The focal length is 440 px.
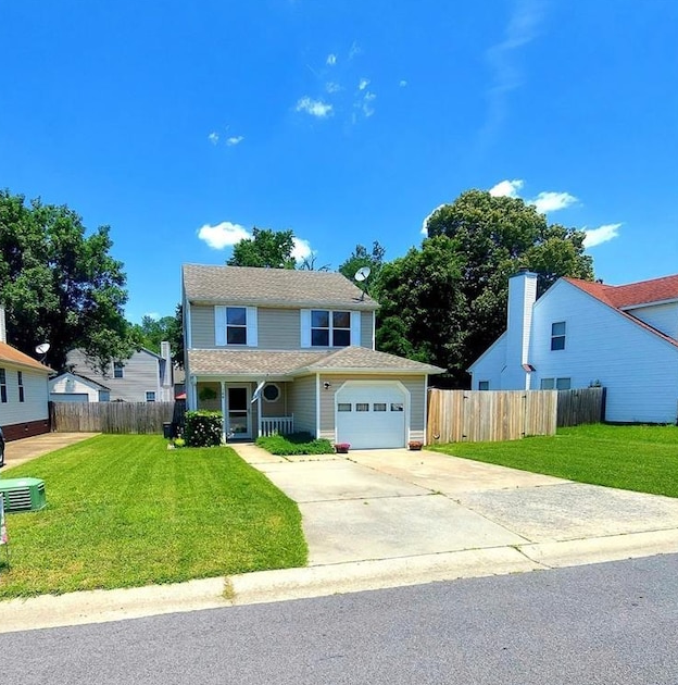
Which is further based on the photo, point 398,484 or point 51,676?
point 398,484

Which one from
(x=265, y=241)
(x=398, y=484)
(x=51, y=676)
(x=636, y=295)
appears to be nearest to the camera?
(x=51, y=676)

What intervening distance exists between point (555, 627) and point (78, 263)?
29.5 metres

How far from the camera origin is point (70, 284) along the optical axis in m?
26.8

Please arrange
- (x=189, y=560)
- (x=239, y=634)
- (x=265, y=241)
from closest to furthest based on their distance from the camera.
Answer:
(x=239, y=634)
(x=189, y=560)
(x=265, y=241)

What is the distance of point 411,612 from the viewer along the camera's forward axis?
3472 mm

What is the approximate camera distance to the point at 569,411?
58.4 ft

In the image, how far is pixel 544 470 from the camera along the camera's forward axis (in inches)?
378

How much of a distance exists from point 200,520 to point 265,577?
1.92 meters

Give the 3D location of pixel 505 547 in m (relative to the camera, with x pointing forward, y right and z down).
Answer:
(4.88, 1.86, 2.28)

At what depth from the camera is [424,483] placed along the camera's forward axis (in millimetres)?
8414

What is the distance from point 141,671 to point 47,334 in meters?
28.8

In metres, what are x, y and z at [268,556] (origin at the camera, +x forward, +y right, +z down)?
(4.44, -0.71, 2.17)

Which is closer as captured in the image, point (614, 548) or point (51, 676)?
point (51, 676)

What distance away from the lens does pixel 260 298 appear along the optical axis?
1705 centimetres

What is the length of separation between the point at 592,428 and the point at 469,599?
16060 mm

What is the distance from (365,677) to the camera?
265 centimetres

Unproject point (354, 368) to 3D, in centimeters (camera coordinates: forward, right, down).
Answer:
(1335, 48, 78)

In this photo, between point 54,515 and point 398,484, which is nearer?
point 54,515

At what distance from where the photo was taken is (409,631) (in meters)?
3.20

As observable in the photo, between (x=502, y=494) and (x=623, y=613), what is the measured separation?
4070 millimetres

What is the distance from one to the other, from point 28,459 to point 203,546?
390 inches

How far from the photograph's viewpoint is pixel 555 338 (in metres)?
21.4
